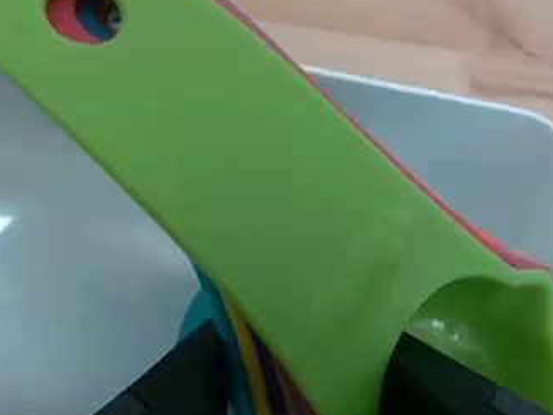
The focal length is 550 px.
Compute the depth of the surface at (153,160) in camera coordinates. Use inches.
around 3.1 inches
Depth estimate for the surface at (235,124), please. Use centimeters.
around 8.2 centimeters
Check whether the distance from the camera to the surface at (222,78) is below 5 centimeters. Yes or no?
no
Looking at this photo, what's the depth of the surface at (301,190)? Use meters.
around 0.082 meters
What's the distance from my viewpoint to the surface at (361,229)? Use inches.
around 3.3 inches
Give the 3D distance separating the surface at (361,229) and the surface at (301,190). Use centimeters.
around 1.1 centimeters
